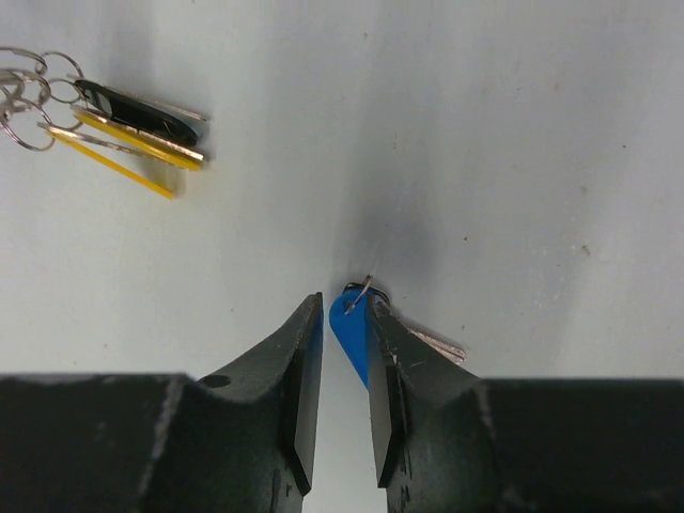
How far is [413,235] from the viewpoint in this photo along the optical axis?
15.7 cm

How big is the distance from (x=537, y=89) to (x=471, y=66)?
0.91 inches

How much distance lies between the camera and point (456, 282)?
0.15m

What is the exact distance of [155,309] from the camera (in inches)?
7.54

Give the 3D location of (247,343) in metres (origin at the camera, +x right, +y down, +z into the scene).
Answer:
(-0.043, 0.037, 0.182)

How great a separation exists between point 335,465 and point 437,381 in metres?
0.12

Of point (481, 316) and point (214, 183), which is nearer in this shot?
point (481, 316)

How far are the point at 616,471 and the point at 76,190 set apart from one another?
22.4 cm

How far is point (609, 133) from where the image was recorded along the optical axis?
0.446 ft

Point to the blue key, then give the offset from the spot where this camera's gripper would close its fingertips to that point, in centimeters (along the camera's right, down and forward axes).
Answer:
(350, 324), offset (0.2, 0.9, 1.4)

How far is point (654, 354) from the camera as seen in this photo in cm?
14.1

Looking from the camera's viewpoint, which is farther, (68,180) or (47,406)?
(68,180)

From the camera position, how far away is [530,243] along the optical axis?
0.482 ft

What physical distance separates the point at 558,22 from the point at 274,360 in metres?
0.14

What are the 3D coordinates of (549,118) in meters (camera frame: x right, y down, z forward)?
(0.069, -0.048, 0.140)

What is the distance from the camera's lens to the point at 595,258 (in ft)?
0.47

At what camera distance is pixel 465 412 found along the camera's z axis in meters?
0.04

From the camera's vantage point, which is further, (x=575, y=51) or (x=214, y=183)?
(x=214, y=183)
